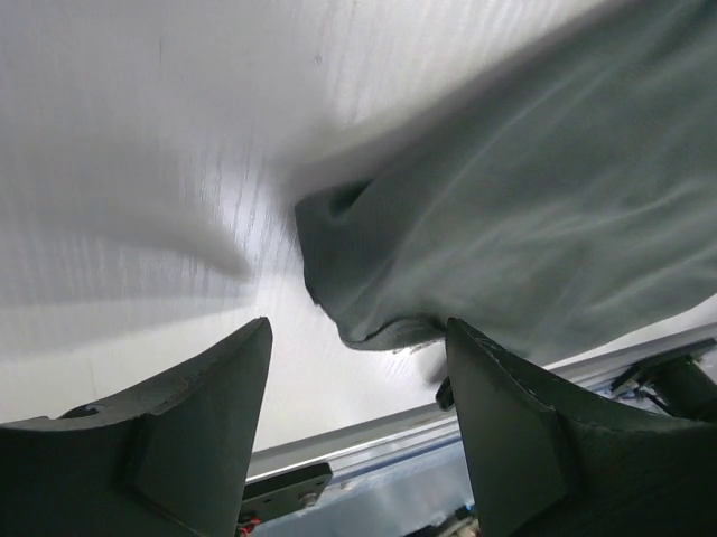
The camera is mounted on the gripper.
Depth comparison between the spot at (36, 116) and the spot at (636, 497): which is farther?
spot at (36, 116)
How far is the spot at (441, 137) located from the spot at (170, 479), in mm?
108
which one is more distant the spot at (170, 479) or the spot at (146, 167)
spot at (146, 167)
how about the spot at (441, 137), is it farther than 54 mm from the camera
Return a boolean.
true
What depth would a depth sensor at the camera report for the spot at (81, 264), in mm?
117
